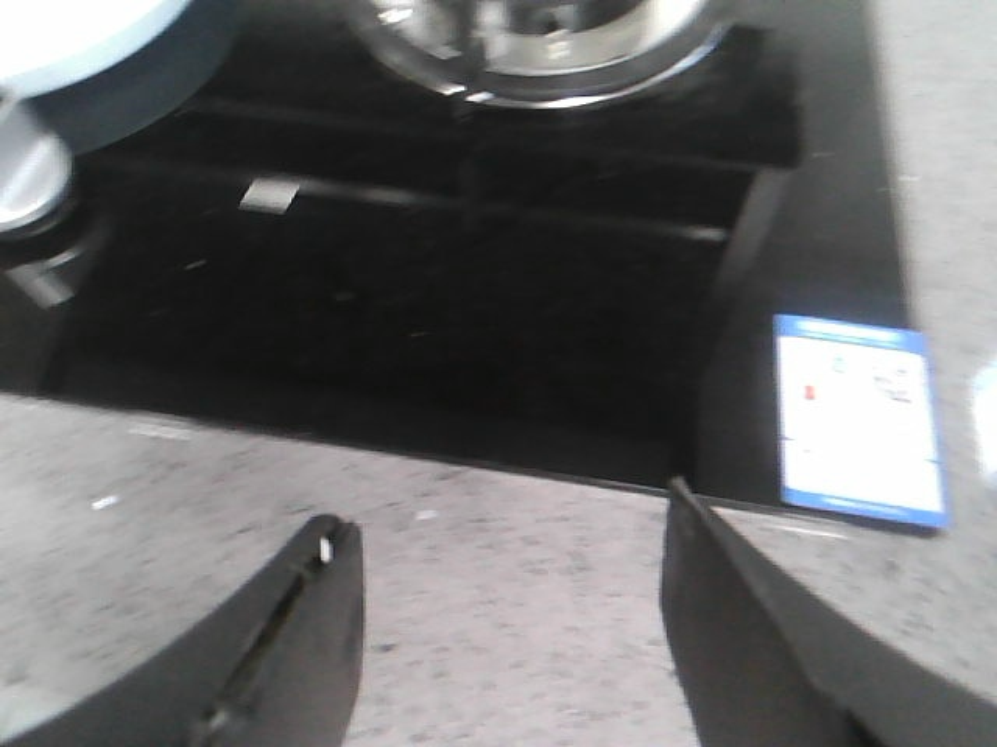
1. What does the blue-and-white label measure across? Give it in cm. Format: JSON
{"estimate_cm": 4.9}
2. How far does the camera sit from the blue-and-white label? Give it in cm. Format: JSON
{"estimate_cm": 24.4}
